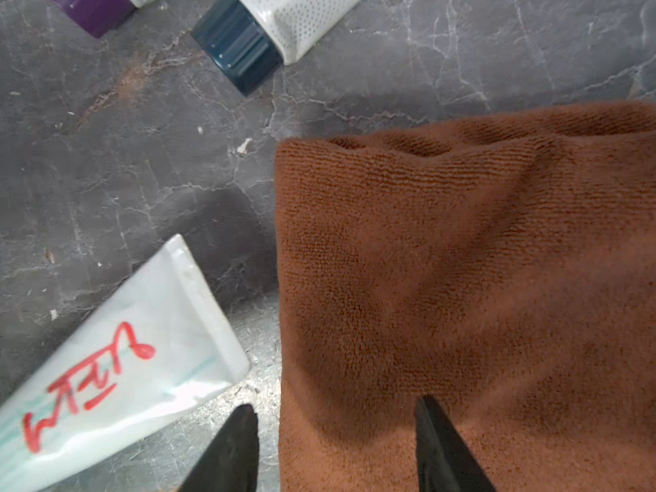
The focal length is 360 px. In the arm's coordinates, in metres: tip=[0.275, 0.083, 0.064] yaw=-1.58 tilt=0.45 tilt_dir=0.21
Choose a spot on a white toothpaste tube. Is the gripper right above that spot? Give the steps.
White toothpaste tube: pixel (64, 426)
Where the gripper would land: (344, 391)
Offset right in the picture ≈ -0.098 m
Offset up in the picture ≈ -0.013 m
Picture right, in the arm's axes = (cos(yaw), sin(yaw)) = (cos(-1.58), sin(-1.58)) = (-0.009, -1.000)
Picture up, in the arm's axes = (-sin(yaw), cos(yaw)) = (1.000, -0.009)
Move = offset right × picture right + offset up × picture up = -0.098 × (-0.009, -1.000) + (-0.013) × (1.000, -0.009) = (-0.012, 0.098) m
Goal = tip + move = (0.275, 0.083) + (-0.012, 0.098) = (0.263, 0.181) m
Distance to move = √((-0.012)² + 0.098²) = 0.099 m
Lined up (within 0.02 m)? 0.099 ≥ 0.02, so no
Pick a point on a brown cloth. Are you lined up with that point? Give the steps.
Brown cloth: pixel (522, 265)
Where the gripper would land: (344, 391)
Offset right in the picture ≈ 0.056 m
Offset up in the picture ≈ 0.042 m
Picture right, in the arm's axes = (cos(yaw), sin(yaw)) = (cos(-1.58), sin(-1.58)) = (-0.009, -1.000)
Picture up, in the arm's axes = (-sin(yaw), cos(yaw)) = (1.000, -0.009)
Move = offset right × picture right + offset up × picture up = 0.056 × (-0.009, -1.000) + 0.042 × (1.000, -0.009) = (0.041, -0.056) m
Goal = tip + move = (0.275, 0.083) + (0.041, -0.056) = (0.316, 0.027) m
Distance to move = √(0.041² + (-0.056)²) = 0.069 m
Lined up (within 0.02 m)? 0.069 ≥ 0.02, so no
